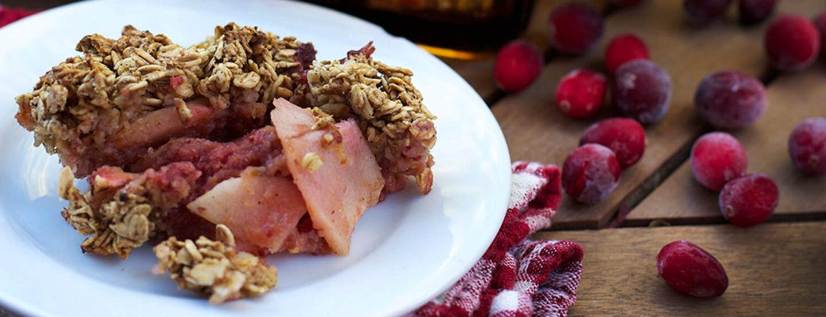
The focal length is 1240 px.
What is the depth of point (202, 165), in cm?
29.2
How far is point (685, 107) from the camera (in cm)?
42.2
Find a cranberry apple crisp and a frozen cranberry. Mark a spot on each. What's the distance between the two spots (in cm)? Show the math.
Cranberry apple crisp: pixel (227, 149), depth ≈ 29.6 cm
Frozen cranberry: pixel (692, 270), depth ≈ 32.3 cm
Difference across the image ≈ 12.1 cm
Depth difference = 32.3 - 29.6 = 2.7 cm
Straight-line distance = sqrt(difference across the image^2 + depth difference^2) = sqrt(12.1^2 + 2.7^2) = 12.4 cm
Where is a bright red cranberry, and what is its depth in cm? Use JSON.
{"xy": [730, 99], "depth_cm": 40.0}
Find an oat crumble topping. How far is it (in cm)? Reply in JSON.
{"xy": [214, 267], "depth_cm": 27.2}
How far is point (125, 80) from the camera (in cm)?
28.8
